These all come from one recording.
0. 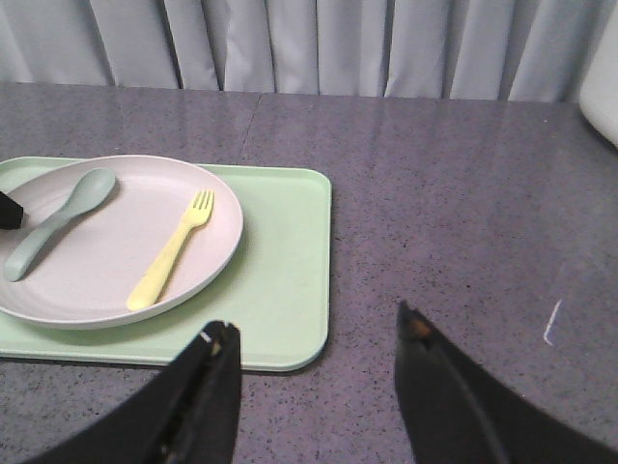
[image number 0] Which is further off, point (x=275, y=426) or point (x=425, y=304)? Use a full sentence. Comparing point (x=275, y=426) with point (x=425, y=304), the object at greater depth is point (x=425, y=304).
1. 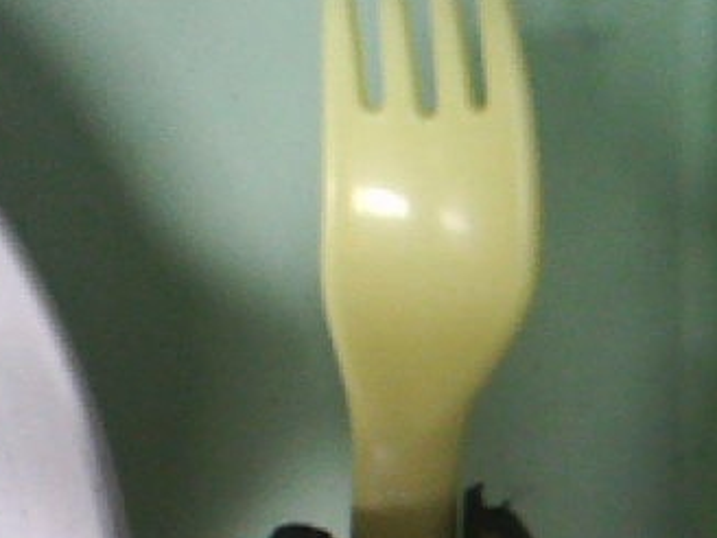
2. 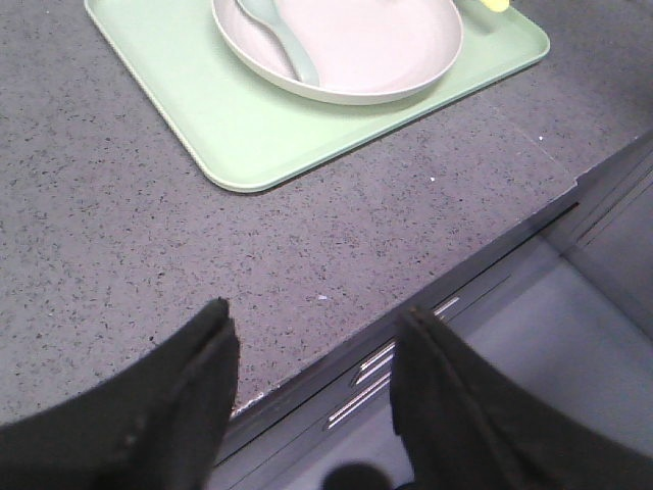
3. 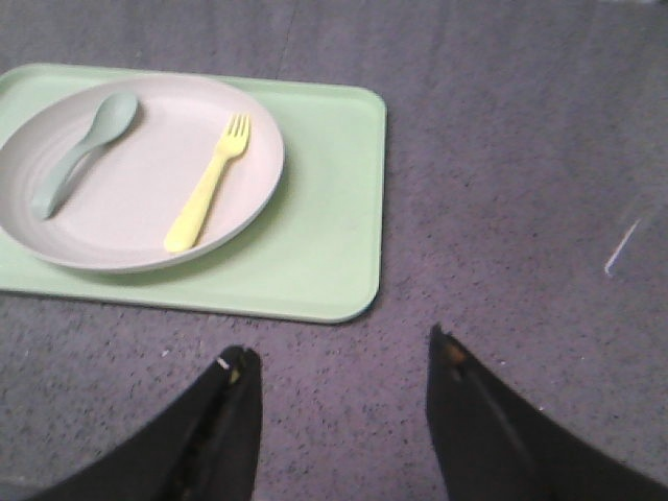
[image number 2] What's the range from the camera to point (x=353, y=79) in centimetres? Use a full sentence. The range from the camera to point (x=353, y=79) is 43.1 centimetres.
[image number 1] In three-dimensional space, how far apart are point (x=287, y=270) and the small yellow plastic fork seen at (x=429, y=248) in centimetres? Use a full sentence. Taking depth into account, point (x=287, y=270) and the small yellow plastic fork seen at (x=429, y=248) are 4.4 centimetres apart.
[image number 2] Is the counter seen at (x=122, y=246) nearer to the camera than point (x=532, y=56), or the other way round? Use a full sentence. For point (x=532, y=56) versus the counter seen at (x=122, y=246), closer to the camera is the counter seen at (x=122, y=246).
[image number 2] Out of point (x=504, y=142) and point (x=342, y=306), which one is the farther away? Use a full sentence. Of point (x=504, y=142) and point (x=342, y=306), the one farther from the camera is point (x=504, y=142).
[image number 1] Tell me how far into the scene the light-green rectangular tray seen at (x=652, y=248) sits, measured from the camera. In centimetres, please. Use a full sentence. The camera sees the light-green rectangular tray seen at (x=652, y=248) at a depth of 14.9 centimetres.
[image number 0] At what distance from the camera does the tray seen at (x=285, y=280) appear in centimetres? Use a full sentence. From the lens, the tray seen at (x=285, y=280) is about 40.8 centimetres away.
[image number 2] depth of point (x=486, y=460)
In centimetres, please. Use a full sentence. In camera coordinates, point (x=486, y=460) has a depth of 7.5 centimetres.
